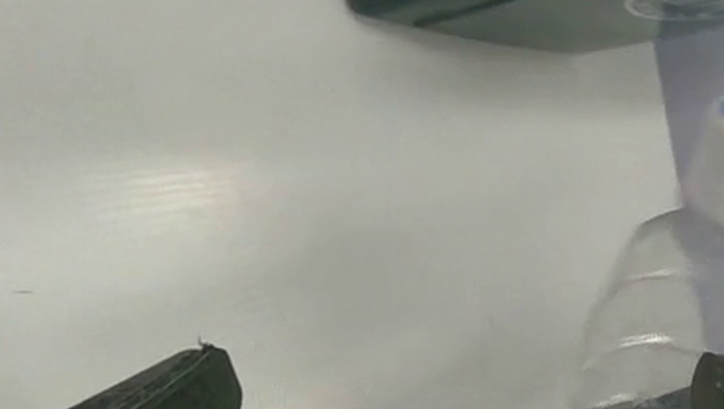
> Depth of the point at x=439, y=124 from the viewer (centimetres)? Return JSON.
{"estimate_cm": 57.6}
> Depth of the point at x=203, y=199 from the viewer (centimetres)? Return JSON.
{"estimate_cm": 45.3}
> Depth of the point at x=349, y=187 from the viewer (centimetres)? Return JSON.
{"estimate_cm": 51.7}
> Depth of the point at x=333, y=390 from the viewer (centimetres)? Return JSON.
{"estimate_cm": 48.9}
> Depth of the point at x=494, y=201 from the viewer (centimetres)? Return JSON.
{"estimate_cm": 60.3}
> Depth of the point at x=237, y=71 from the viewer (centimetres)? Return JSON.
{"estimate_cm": 47.7}
